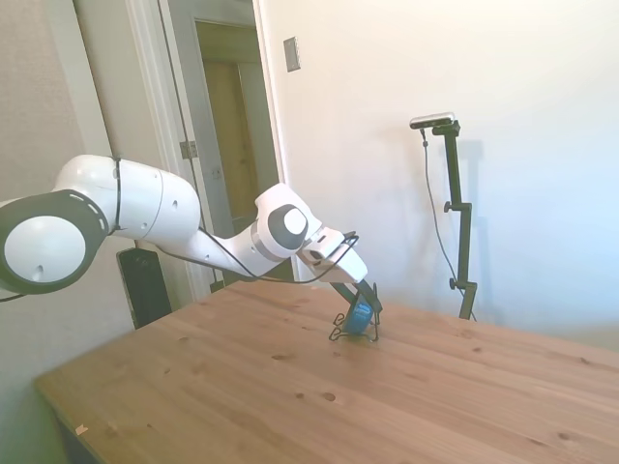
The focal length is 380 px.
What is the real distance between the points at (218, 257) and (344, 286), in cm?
31.9
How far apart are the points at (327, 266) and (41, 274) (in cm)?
53.3
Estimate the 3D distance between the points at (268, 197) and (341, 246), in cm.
17.6
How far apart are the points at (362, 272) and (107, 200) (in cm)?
46.4
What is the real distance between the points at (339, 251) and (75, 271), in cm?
46.2
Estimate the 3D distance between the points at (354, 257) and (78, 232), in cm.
48.2
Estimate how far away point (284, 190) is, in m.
0.778
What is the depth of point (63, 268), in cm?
39.6
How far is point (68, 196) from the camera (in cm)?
42.7
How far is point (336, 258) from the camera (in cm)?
74.3
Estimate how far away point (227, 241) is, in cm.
75.8
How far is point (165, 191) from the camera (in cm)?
52.8
